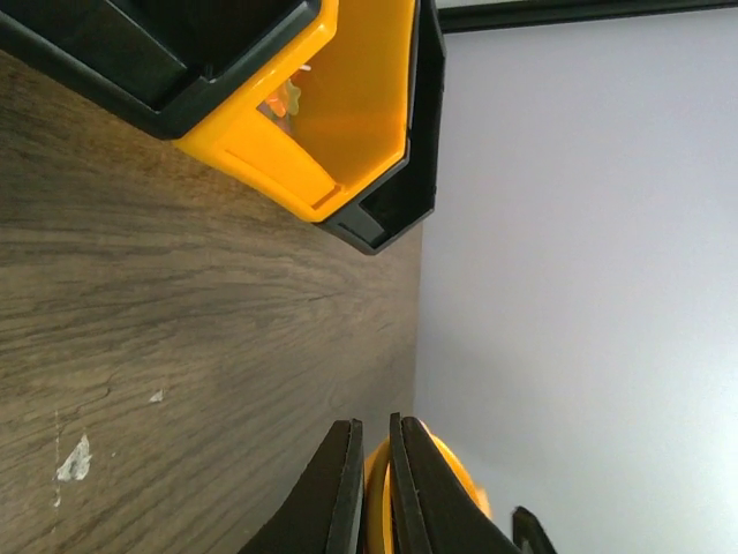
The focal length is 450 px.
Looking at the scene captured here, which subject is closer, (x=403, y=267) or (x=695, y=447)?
(x=403, y=267)

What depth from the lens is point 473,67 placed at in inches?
29.73

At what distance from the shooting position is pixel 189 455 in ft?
0.71

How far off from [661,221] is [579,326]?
0.20 metres

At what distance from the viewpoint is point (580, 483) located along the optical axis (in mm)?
717

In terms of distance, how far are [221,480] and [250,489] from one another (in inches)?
1.42

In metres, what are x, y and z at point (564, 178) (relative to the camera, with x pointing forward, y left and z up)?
(0.717, -0.304, 0.164)

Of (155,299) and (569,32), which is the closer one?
(155,299)

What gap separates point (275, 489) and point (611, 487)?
62.3 centimetres

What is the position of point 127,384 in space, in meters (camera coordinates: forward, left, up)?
(0.177, 0.098, -0.041)

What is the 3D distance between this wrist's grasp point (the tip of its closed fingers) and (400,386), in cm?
56.4

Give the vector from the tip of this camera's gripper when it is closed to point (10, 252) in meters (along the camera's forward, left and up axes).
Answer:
(0.038, 0.108, 0.043)

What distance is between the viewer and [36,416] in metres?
0.14

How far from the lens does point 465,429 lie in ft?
2.52

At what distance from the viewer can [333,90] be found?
0.27 meters

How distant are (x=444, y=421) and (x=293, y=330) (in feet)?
1.76

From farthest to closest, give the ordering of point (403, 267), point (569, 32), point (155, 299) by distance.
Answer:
point (569, 32)
point (403, 267)
point (155, 299)

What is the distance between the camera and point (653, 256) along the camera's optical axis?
0.68 meters

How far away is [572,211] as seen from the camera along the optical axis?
2.344 ft

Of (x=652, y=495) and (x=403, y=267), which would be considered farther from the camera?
(x=652, y=495)

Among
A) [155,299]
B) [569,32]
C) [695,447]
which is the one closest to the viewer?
[155,299]

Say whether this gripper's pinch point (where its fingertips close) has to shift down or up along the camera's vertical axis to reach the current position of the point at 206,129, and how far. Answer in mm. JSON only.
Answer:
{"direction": "up", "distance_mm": 87}

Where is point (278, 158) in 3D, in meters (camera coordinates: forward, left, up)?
(0.199, 0.042, 0.054)

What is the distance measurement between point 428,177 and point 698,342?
555 mm

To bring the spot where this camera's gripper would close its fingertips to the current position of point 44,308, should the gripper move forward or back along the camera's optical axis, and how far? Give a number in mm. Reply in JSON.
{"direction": "forward", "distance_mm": 49}

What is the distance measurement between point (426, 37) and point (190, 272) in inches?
10.49

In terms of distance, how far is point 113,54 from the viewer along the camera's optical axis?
119mm
